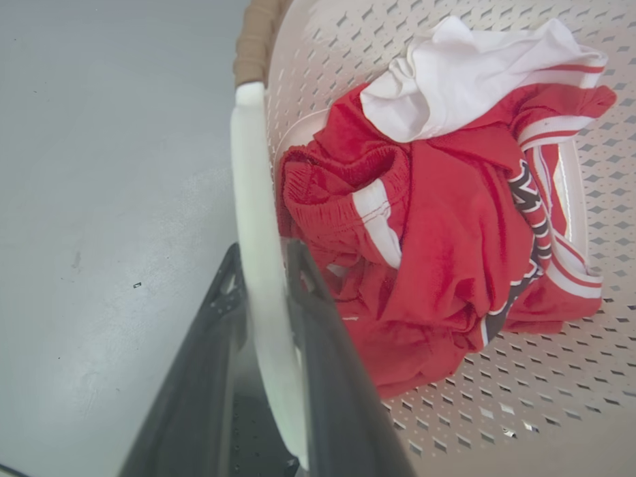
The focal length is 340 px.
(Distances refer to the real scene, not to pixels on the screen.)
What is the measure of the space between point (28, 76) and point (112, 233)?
0.22 meters

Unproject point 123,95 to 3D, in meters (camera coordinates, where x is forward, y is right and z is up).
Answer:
(0.374, -0.236, 0.175)

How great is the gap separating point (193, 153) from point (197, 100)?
0.206 feet

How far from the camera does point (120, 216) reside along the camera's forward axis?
15.18 inches

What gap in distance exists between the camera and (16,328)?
368 mm

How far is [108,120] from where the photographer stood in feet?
1.23

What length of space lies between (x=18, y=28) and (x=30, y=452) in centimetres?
52.6

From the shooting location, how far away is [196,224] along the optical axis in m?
0.39

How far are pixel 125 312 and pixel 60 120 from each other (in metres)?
0.25

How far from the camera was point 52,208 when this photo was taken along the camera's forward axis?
37.0 cm

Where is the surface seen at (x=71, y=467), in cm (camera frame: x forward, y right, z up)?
(37.2, -30.1, -28.5)

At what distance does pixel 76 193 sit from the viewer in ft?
1.23

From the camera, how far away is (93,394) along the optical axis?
0.38 metres

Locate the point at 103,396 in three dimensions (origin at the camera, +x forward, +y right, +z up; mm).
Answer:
(376, -259, -193)

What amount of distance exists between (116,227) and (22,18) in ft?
0.92

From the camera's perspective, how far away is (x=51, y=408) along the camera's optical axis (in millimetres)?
369

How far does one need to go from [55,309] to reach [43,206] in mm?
130

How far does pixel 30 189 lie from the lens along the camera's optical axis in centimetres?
36.4
